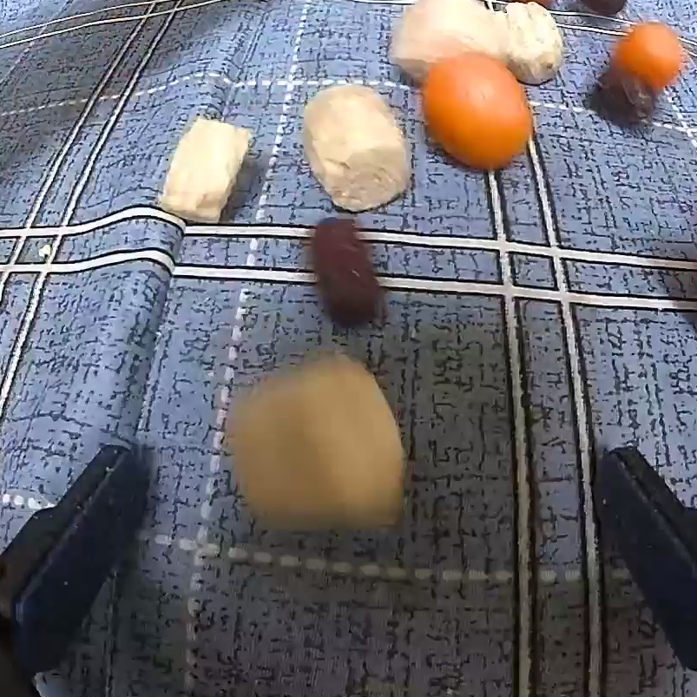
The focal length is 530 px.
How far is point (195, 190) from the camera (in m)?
0.14
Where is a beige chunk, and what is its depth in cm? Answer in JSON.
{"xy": [356, 147], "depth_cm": 13.4}
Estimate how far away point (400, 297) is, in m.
0.14
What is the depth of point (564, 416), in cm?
11.8
